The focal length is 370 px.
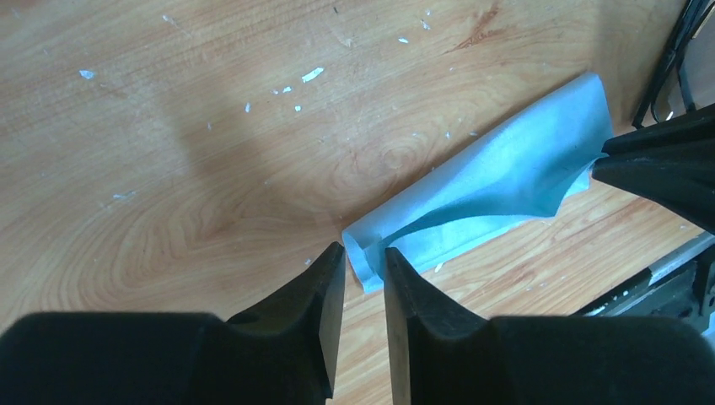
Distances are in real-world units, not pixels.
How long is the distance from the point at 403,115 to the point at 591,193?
0.137m

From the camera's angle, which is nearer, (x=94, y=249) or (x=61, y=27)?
(x=61, y=27)

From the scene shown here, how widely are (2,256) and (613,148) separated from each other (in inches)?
9.85

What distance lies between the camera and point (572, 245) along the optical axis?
22.5 cm

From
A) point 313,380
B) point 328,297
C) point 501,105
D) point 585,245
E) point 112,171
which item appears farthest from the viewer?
point 585,245

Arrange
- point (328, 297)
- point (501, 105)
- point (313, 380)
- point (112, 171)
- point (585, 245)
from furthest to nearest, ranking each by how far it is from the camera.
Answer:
point (585, 245), point (501, 105), point (112, 171), point (328, 297), point (313, 380)

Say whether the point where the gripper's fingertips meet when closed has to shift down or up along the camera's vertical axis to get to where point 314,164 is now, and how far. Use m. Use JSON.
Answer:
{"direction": "up", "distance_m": 0.035}

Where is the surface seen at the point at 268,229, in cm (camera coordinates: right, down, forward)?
(-3.9, 1.0, 15.0)

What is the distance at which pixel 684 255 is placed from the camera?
28.0 cm

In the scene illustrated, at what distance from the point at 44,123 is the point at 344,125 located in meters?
0.097

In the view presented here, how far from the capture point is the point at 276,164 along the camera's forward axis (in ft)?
0.464

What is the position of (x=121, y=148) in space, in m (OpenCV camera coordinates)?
(-0.081, -0.019, 0.121)

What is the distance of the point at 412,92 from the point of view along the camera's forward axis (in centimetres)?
15.0

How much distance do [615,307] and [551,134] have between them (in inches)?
7.01

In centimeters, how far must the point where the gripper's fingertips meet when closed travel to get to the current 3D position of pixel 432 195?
4.0

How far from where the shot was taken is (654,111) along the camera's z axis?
0.203 metres

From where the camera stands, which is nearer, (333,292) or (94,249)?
(333,292)

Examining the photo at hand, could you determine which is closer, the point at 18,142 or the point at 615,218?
the point at 18,142

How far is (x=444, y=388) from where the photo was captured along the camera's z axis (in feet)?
0.171

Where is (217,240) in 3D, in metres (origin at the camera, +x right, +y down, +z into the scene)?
(-0.058, 0.013, 0.144)

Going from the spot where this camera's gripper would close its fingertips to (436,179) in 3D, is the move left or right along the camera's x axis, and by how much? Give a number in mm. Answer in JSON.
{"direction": "right", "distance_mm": 32}

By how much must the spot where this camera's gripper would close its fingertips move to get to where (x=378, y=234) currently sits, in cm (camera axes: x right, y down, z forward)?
(0.7, -0.6, 0.6)

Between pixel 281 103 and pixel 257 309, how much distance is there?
0.263ft

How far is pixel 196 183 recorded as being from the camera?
0.438 feet

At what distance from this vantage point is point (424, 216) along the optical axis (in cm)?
16.1

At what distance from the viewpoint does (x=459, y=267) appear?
0.197 meters

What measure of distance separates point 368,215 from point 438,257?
5.0 cm
